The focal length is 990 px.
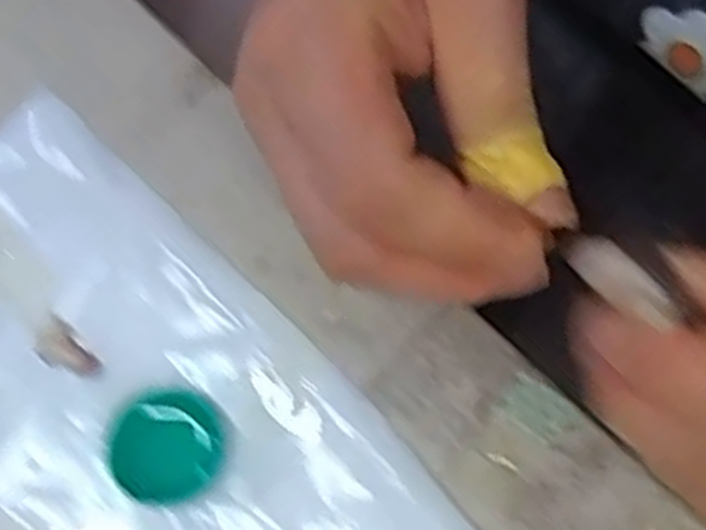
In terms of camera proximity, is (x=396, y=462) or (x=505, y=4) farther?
(x=396, y=462)

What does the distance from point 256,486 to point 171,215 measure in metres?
0.084

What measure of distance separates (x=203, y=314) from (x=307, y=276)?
3.3 cm

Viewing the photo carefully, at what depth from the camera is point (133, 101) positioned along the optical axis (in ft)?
1.013

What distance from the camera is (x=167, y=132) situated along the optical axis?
12.07 inches

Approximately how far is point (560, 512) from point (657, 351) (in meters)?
0.099

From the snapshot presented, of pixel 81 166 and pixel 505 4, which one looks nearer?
pixel 505 4

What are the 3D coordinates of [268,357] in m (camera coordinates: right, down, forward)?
(-0.024, 0.027, 0.286)

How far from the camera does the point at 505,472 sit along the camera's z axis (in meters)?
0.282

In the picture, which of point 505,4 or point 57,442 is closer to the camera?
point 505,4

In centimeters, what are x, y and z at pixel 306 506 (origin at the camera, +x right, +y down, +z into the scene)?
(-1.3, 6.8, 27.7)

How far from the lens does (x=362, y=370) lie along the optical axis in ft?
0.946

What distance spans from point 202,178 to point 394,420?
94 mm

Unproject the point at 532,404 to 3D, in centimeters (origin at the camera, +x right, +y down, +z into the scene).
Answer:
(5.2, 4.0, 28.6)

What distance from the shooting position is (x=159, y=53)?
0.313 m

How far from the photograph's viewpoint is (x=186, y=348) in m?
0.290

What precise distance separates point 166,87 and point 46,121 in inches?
1.51

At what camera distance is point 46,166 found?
30.2 cm

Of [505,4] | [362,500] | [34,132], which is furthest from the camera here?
[34,132]

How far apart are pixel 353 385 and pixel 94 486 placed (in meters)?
0.079

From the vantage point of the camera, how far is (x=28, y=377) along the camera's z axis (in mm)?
284

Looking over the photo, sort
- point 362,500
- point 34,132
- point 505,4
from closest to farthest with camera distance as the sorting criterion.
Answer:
point 505,4, point 362,500, point 34,132

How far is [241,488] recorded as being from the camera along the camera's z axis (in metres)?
0.279
